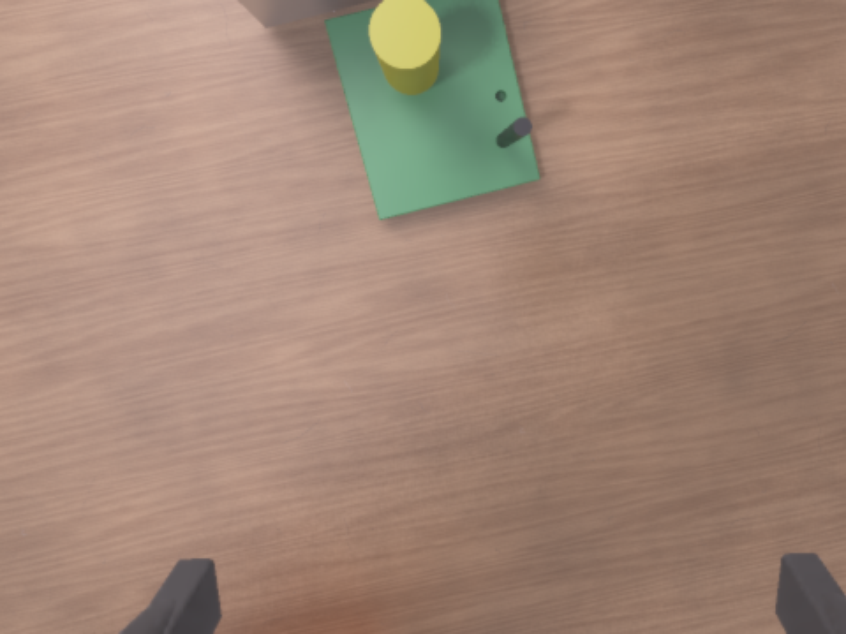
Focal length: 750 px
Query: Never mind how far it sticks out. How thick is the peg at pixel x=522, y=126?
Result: About 0.5cm
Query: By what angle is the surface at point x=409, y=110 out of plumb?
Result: About 90°
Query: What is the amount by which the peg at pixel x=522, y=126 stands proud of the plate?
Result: About 6.1cm
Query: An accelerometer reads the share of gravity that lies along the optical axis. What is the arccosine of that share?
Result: About 9°
